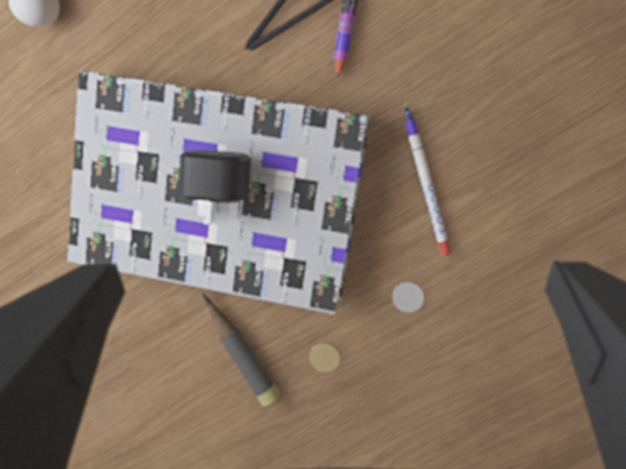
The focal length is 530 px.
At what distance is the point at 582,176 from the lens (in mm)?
354

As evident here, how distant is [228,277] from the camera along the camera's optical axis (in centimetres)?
38.8

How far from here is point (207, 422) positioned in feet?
1.49

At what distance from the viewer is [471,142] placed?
363mm

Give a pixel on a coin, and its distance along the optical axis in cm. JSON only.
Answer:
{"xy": [408, 297], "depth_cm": 39.5}

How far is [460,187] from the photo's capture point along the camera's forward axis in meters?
0.37

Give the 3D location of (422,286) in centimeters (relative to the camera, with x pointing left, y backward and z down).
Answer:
(-8.3, -39.3, 3.9)

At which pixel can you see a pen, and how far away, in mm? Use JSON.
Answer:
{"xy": [427, 182], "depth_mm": 368}

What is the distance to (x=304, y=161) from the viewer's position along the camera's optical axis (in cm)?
35.8

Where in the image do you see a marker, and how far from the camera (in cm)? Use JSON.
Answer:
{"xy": [242, 356], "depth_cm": 41.7}

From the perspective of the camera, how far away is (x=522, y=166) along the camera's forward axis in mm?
360

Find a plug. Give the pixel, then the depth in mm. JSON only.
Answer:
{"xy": [214, 180], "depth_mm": 334}

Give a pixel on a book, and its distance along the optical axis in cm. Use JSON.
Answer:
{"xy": [169, 231], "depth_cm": 38.8}

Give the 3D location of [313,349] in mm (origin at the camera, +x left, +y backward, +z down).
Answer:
(-2, -419, 90)

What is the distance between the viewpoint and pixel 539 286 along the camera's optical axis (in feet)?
1.24
